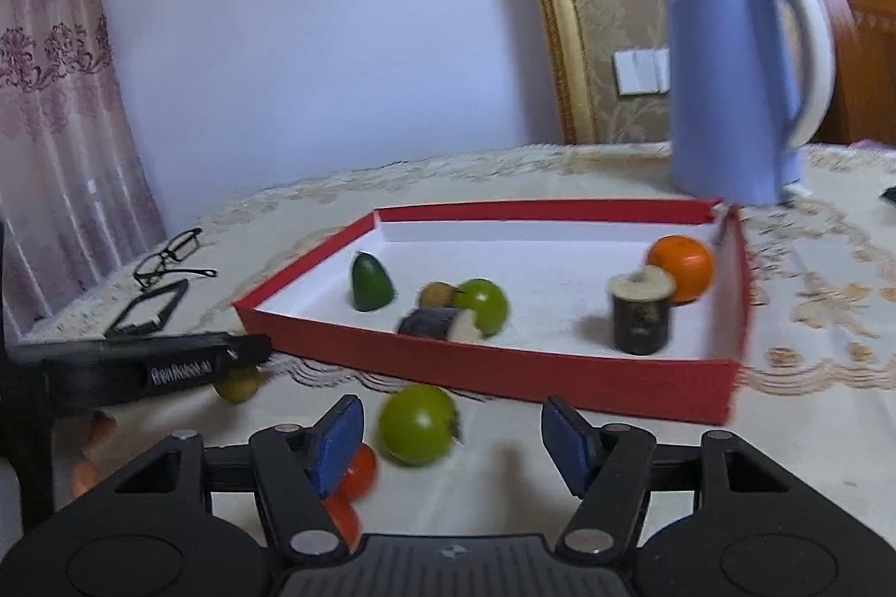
How wide must the gripper open to fit around the round green fruit at [418, 419] in inches? Answer: The real width of the round green fruit at [418, 419] is roughly 1.3 inches.
Report the point-to-point distance between the red box at [557, 253] and the round green fruit at [418, 419]. (in inches) Answer: The Euclidean distance from the red box at [557, 253] to the round green fruit at [418, 419] measures 8.1 inches.
I'd like the distance from the camera to the round green fruit at [418, 419]. (in inches) Answer: From the viewpoint of this photo, the round green fruit at [418, 419] is 7.3 inches away.
